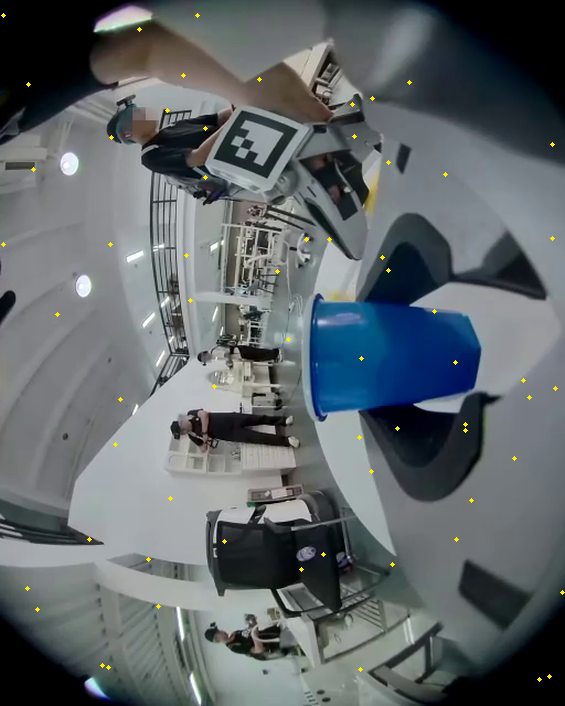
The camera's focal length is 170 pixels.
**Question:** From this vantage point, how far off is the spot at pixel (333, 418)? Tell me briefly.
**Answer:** That's 0.25m.

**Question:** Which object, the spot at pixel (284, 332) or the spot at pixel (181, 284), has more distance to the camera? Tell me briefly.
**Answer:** The spot at pixel (181, 284) is the more distant one.

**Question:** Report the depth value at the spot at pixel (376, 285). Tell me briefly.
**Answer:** It's about 0.07m away.

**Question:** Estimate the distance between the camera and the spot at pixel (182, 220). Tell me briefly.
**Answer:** 2.97m.

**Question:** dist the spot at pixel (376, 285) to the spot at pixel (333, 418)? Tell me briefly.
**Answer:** roughly 0.23m

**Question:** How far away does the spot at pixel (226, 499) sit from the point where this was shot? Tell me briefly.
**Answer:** Depth: 1.86m.

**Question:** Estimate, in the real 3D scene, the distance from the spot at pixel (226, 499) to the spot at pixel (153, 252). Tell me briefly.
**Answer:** They're about 5.71m apart.

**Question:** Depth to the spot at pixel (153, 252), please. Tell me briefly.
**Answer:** The depth is 3.40m.

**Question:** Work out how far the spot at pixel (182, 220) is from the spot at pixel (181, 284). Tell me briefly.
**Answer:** It's about 1.67m.

